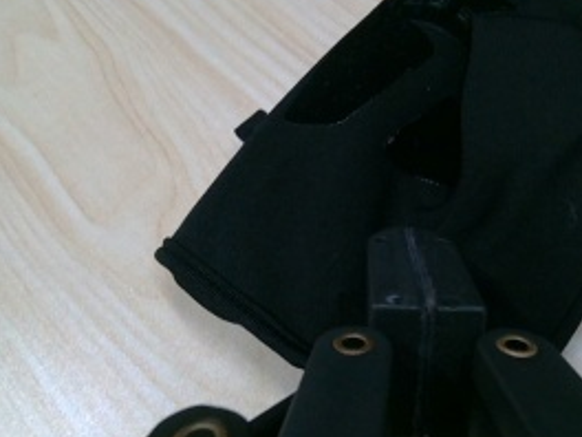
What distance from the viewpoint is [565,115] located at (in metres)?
0.10

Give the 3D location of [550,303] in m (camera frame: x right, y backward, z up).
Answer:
(0.050, -0.086, -0.016)

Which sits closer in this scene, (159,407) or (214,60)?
(159,407)

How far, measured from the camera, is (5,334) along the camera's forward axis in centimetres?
13.4

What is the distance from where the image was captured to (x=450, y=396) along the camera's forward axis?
7.2 centimetres

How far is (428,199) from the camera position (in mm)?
102

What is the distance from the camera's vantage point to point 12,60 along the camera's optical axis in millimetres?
188

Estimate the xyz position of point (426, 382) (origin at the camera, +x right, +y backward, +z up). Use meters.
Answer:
(0.021, -0.072, -0.026)

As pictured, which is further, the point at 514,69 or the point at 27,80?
the point at 27,80

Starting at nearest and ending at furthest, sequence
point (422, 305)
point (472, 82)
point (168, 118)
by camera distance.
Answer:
point (422, 305) < point (472, 82) < point (168, 118)

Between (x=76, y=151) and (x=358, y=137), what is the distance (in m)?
0.10

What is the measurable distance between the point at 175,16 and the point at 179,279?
4.29 inches

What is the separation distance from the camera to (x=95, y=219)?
0.481 feet

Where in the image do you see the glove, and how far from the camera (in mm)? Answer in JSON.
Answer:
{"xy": [466, 175], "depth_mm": 101}

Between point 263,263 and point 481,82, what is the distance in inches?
2.76

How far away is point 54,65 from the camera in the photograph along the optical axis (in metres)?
0.18

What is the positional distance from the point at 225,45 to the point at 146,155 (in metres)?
0.05

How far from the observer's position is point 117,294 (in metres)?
0.13
